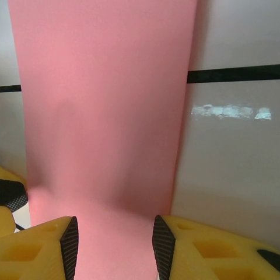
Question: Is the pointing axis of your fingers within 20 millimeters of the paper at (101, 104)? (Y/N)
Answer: N.

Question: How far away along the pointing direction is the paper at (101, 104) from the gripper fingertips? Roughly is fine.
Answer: Roughly 3 centimeters ahead of the tips.

